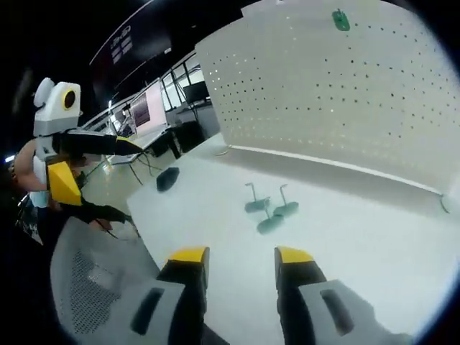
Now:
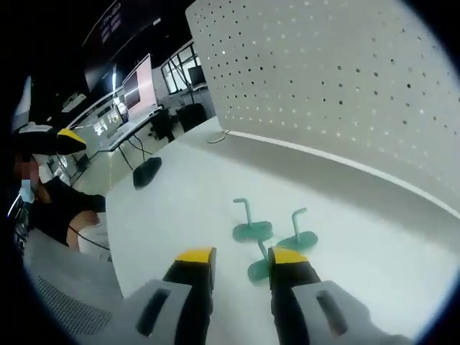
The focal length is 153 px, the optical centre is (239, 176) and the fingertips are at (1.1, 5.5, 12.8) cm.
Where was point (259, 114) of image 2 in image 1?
[258, 131]
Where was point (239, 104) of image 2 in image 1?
[242, 123]
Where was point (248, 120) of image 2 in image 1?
[250, 136]
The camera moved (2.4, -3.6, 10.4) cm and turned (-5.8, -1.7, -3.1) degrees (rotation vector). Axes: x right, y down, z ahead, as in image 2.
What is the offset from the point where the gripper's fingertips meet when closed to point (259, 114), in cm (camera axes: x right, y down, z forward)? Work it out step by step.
In image 1: (258, 131)
Lens distortion: small
With the camera's turn undone = (258, 131) rotated by (5.8, 1.7, 3.1) degrees = (266, 115)
Disparity in x = 266 - 259 = 7 px, too small to triangulate
Depth ≈ 28.0 cm
Right of the camera ≈ 3.8 cm
Down from the camera ≈ -12.1 cm
From the fingertips = (right, down, depth) - fingertips = (3.8, -12.1, 28.0) - (1.1, 5.5, 12.8) = (2.7, -17.6, 15.2) cm
Between the fingers? no
